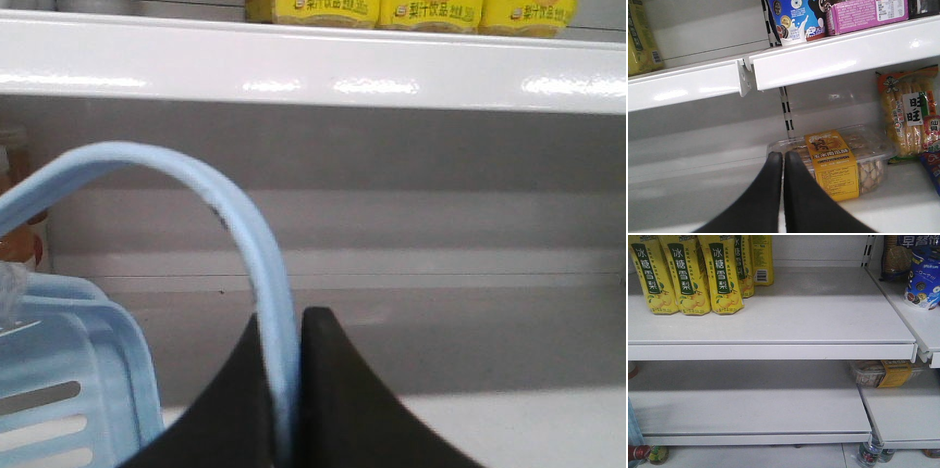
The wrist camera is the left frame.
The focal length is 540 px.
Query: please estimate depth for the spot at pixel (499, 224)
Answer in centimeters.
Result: 68.8 centimeters
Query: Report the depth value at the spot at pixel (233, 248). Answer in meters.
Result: 0.640 meters
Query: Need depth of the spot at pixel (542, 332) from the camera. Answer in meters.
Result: 0.615 meters
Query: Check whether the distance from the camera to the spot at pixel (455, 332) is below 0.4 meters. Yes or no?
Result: no
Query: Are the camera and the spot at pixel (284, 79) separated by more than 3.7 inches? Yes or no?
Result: yes
